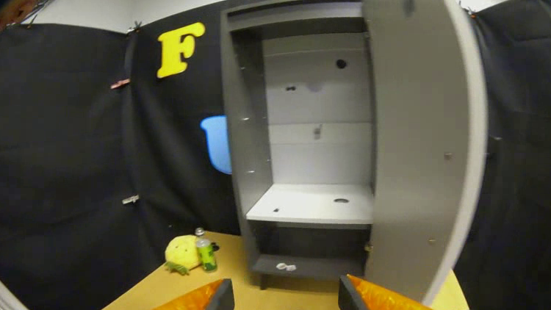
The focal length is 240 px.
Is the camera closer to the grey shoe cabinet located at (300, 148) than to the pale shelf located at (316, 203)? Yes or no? No
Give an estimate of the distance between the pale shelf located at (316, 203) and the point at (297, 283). 319 millimeters
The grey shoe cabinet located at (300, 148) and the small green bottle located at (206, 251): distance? 506 millimeters
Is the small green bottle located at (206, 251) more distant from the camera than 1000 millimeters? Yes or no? No
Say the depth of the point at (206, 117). 960 millimeters
